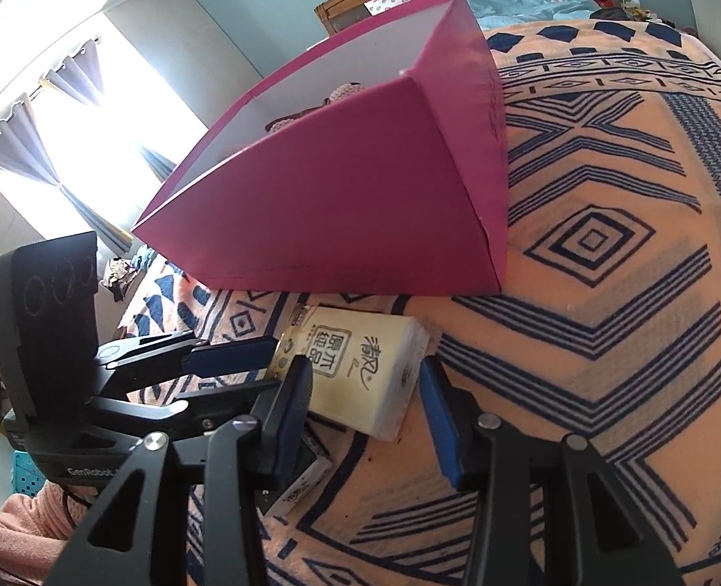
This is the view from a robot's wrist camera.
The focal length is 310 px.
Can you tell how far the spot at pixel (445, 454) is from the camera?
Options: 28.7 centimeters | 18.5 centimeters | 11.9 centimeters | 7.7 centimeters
7.7 centimeters
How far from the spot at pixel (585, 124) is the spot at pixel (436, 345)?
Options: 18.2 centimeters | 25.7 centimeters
18.2 centimeters
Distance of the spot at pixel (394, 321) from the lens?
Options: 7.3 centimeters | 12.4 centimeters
12.4 centimeters
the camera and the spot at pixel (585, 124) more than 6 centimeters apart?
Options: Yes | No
Yes
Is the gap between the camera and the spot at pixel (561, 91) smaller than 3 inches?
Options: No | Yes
No
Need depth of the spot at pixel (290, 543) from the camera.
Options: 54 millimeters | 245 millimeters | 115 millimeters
115 millimeters
